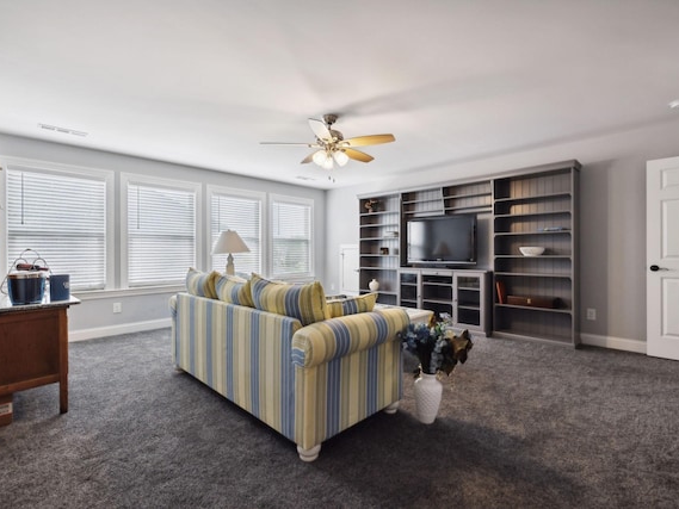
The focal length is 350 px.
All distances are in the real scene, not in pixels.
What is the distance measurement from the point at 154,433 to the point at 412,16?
9.39 ft

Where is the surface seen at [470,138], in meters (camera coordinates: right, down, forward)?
(1.54, -1.35, 4.04)

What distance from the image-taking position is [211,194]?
5578mm

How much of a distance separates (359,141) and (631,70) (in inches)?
82.2

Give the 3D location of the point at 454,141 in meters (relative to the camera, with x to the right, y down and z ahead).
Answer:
(1.37, -1.35, 4.14)

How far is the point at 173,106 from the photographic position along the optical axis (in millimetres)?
3227

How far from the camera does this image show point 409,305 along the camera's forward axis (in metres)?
5.48

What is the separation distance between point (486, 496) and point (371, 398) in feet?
2.62

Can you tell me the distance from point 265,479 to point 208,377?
120 centimetres

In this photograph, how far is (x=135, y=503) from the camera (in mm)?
1562

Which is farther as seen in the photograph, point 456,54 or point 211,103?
point 211,103

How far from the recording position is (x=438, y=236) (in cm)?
509

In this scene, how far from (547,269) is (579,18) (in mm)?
3050

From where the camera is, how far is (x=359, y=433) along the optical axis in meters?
2.11

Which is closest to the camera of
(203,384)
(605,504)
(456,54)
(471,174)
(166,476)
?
(605,504)

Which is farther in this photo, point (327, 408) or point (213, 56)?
point (213, 56)

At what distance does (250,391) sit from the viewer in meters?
2.24

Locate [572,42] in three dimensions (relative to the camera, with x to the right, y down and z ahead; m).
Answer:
(1.47, -1.34, 2.16)

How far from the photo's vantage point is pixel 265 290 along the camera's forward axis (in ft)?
7.13

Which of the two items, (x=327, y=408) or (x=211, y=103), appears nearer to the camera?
(x=327, y=408)

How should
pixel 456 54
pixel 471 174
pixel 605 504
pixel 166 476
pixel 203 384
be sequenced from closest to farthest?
pixel 605 504, pixel 166 476, pixel 456 54, pixel 203 384, pixel 471 174

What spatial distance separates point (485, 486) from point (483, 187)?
4.07 metres

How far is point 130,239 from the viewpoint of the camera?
481 centimetres
